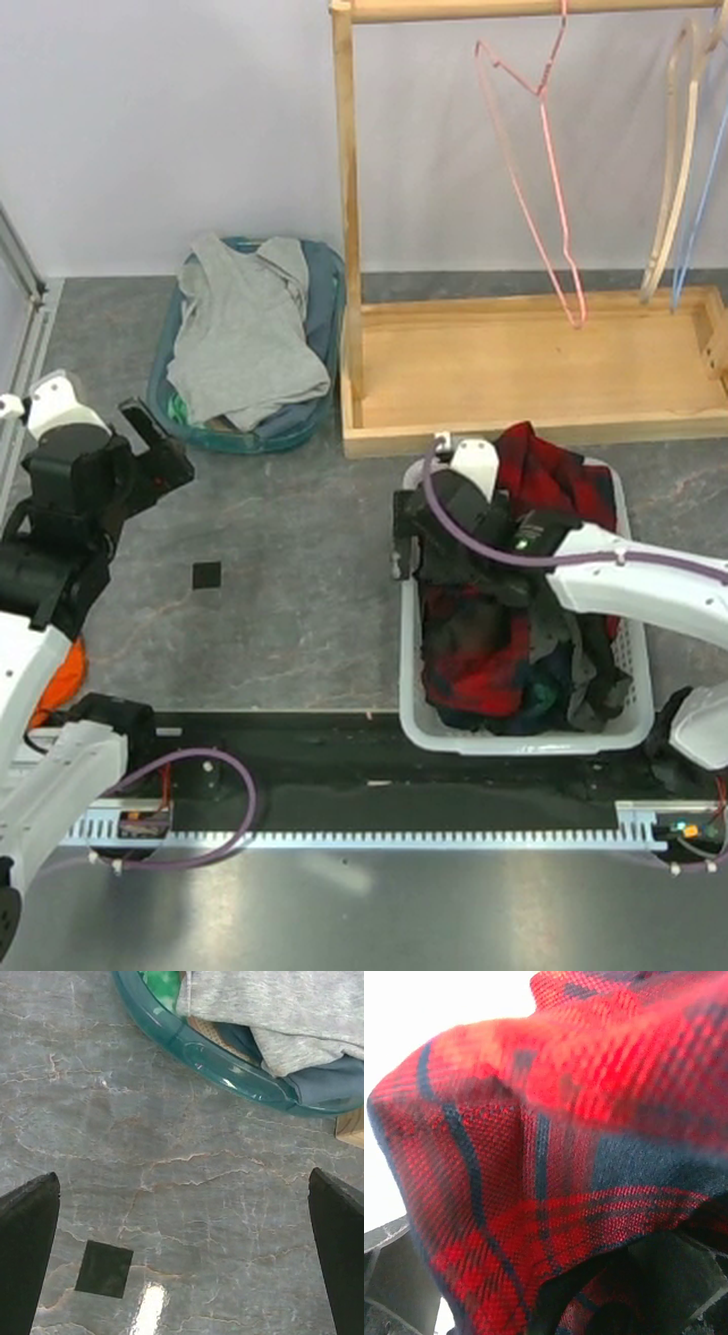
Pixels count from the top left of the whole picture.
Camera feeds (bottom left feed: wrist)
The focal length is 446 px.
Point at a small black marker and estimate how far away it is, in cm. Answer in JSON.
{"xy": [103, 1268], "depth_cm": 33.8}
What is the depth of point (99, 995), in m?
0.377
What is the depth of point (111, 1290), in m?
0.337
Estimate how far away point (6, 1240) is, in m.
0.108
